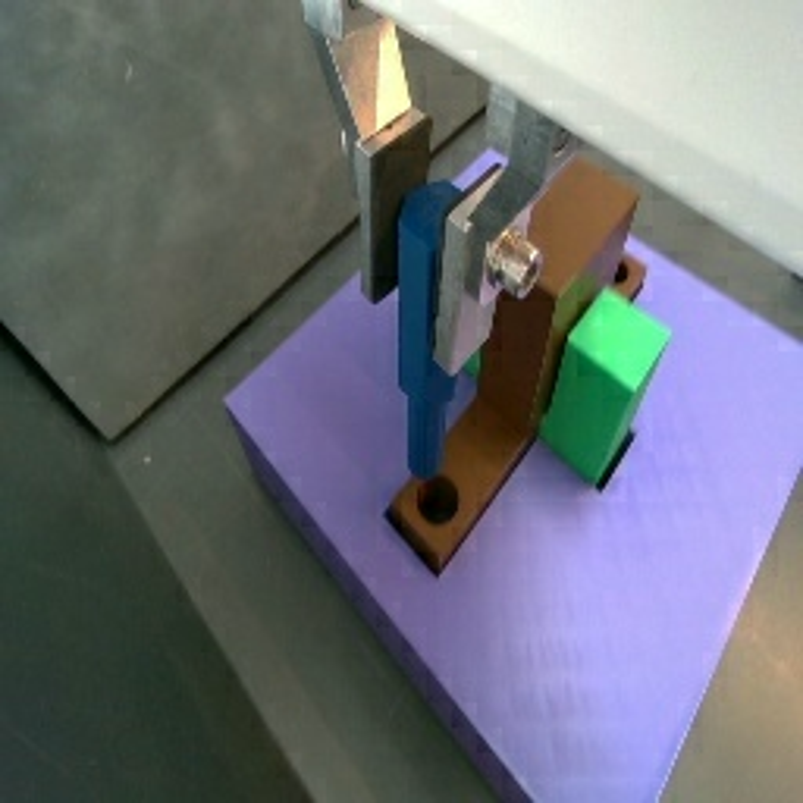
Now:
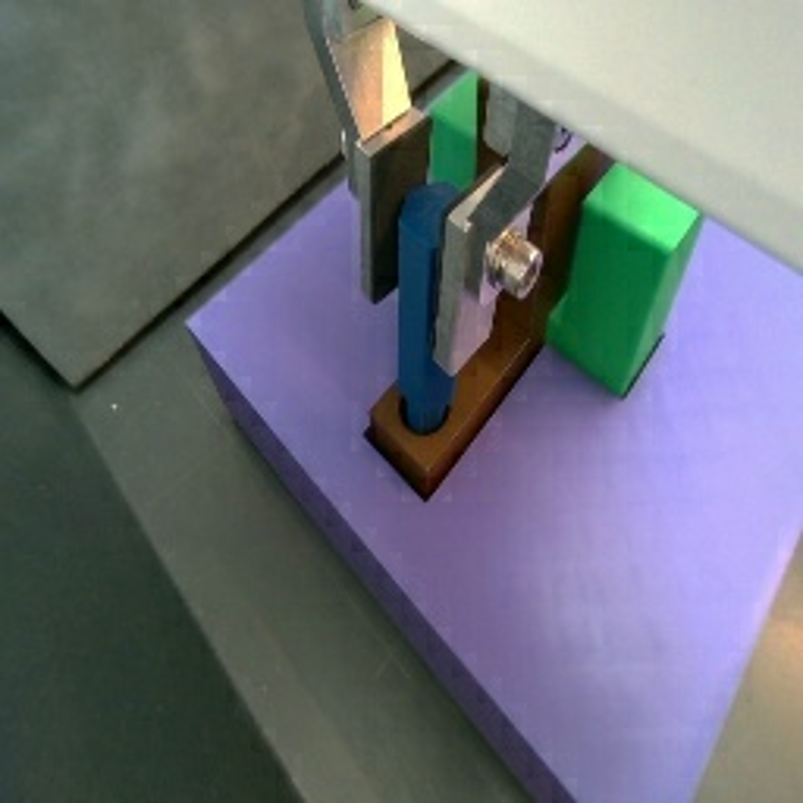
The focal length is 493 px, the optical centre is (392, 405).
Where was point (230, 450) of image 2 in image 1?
[255, 506]
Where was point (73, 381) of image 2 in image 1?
[109, 434]
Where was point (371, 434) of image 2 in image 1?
[390, 516]
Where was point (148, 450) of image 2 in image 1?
[180, 503]
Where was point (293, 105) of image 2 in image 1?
[310, 179]
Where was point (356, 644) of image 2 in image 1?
[370, 688]
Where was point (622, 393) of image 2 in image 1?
[599, 485]
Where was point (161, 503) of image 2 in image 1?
[194, 554]
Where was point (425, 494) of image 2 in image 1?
[437, 570]
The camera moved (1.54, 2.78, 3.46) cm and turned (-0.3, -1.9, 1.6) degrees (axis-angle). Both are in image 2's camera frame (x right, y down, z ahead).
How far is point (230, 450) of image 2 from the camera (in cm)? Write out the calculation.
In image 1: (255, 506)
Lens distortion: small, but non-square pixels can throw off triangulation
Depth by eye ≈ 26.1 cm
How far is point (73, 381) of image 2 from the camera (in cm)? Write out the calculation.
In image 1: (109, 434)
Lens distortion: small
Corrected for the turn = (109, 434) rotated by (0.3, 1.9, -1.6) degrees = (131, 438)
Disparity in x = 131 - 73 = 58 px
Pixels from centre = 131 - 392 = -261 px
Depth = (focal length × move right - pixels from centre × move ahead) / disparity = (493 × 1.54 - (-261) × 3.46) / 58 = (759.22 - (-903.06)) / 58 = 1662.28 / 58 = 28.7 cm
